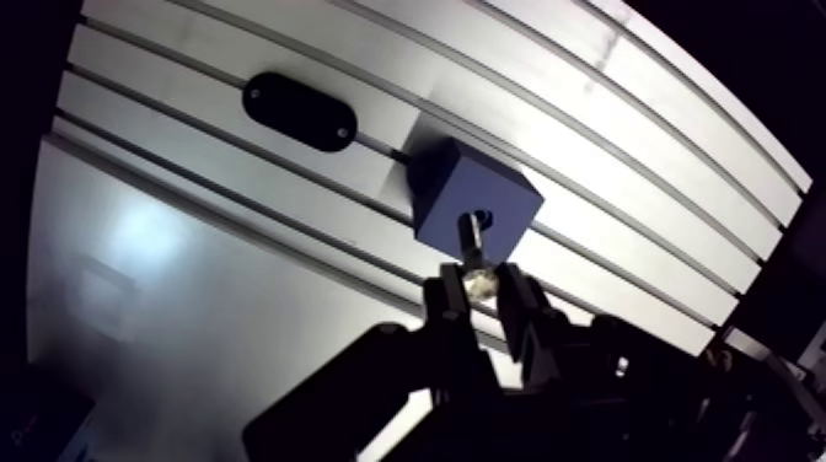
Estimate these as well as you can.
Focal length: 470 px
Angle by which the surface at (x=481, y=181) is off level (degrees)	3°
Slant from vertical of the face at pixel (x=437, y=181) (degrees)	5°
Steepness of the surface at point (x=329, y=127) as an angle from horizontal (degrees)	7°
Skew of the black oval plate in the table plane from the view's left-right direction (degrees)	27°
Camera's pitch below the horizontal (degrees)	69°
